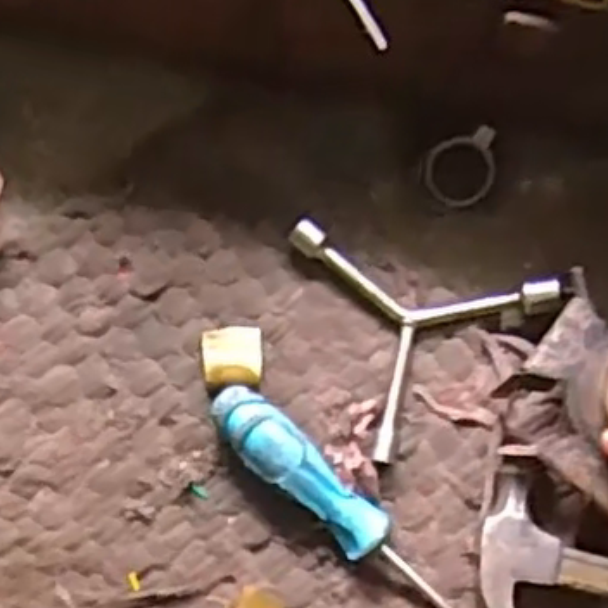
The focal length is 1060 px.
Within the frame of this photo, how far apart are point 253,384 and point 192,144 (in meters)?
0.15

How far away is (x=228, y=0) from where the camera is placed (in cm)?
54.1

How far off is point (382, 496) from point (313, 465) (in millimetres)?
47

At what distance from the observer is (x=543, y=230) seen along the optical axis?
0.60 meters

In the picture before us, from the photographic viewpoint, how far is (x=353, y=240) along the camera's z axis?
0.59 metres

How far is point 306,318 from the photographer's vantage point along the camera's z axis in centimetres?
58.0

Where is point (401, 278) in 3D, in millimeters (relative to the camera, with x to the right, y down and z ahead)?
(52, -13, 583)

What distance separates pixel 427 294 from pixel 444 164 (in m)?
0.07

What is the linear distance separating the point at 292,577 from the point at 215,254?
18.0 centimetres

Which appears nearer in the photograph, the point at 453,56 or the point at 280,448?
the point at 280,448

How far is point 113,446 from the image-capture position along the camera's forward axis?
1.847ft

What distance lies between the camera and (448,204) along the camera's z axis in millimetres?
603

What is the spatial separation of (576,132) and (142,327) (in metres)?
0.26

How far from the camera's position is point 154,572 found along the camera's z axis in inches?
21.68

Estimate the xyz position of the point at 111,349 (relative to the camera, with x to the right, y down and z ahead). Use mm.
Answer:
(-105, 25, 571)

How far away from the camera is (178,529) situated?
0.56 m

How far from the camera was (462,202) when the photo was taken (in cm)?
60.2

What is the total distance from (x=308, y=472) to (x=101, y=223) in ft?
0.58

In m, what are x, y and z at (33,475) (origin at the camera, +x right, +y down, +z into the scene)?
(-0.146, 0.093, 0.559)
